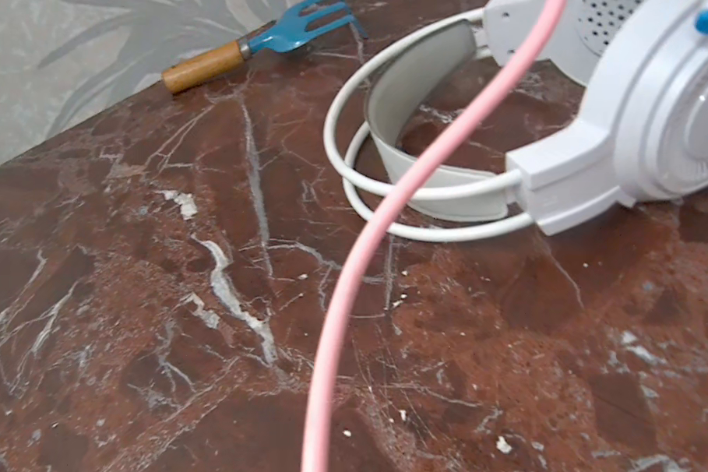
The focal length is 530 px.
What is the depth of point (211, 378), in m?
0.276
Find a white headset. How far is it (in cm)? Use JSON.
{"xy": [671, 39], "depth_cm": 20.9}
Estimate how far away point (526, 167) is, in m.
0.237
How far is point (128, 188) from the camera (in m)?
0.425
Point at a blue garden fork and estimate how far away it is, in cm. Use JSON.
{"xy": [322, 12], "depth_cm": 49.7}
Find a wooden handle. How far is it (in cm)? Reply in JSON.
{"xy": [219, 61], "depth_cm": 50.2}
